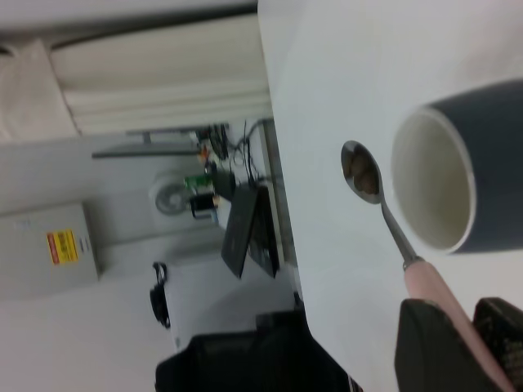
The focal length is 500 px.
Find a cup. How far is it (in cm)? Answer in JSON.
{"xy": [458, 147], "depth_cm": 22.6}
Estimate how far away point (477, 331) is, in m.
0.122
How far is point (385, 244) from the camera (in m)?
0.524
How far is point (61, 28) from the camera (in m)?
0.760
